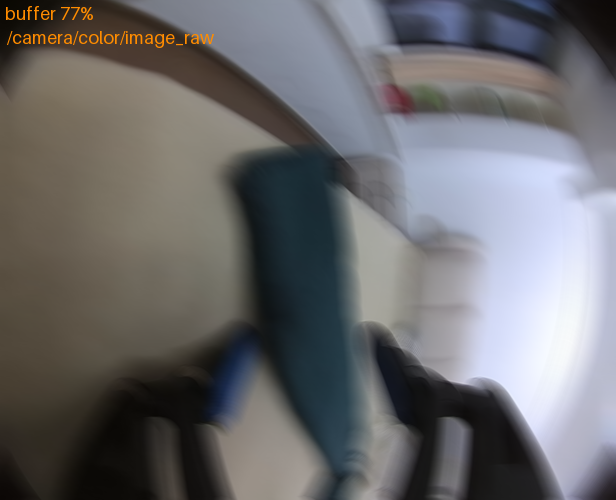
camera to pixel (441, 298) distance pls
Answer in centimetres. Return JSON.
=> {"estimate_cm": 141}
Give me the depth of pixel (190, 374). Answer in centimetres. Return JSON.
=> {"estimate_cm": 7}
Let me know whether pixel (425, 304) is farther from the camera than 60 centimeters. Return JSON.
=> {"estimate": true}
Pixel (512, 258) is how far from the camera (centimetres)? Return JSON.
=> {"estimate_cm": 128}
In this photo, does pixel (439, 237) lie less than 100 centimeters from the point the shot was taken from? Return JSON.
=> {"estimate": false}
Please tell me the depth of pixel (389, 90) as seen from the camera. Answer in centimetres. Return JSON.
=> {"estimate_cm": 136}
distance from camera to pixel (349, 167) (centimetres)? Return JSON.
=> {"estimate_cm": 149}
